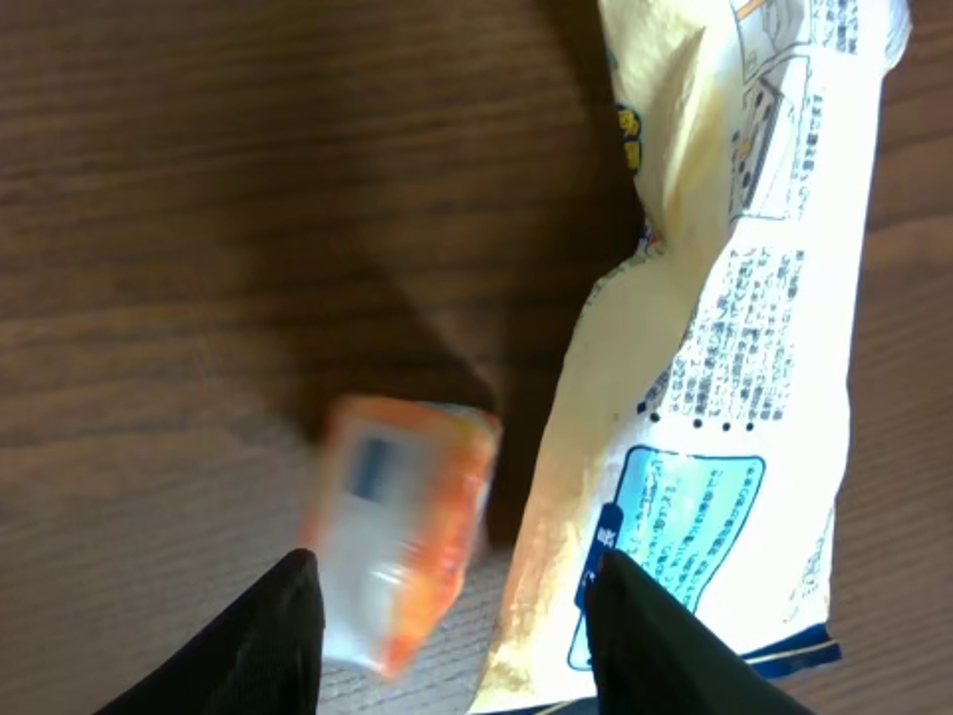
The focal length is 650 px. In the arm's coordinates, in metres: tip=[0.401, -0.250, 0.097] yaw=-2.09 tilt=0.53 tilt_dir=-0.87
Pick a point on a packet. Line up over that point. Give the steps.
Packet: pixel (408, 453)
Where the gripper would land: (395, 508)
Offset right in the image ~ 0.004 m
Offset up in the image ~ 0.014 m
Image right, in the arm's axes = (cos(yaw), sin(yaw)) = (cos(-2.09), sin(-2.09)) = (-0.496, -0.868)
Image up, in the arm's axes = (-sin(yaw), cos(yaw)) = (0.868, -0.496)
Move = offset right * image right + offset up * image up = 0.004 * (-0.496, -0.868) + 0.014 * (0.868, -0.496) = (0.010, -0.010) m
New position = tip + move = (0.401, -0.250) + (0.010, -0.010) = (0.411, -0.260) m
Distance to move = sqrt(0.010**2 + (-0.010)**2) = 0.014 m
Lined up to begin with (within 0.02 m)? 0.014 < 0.02, so yes
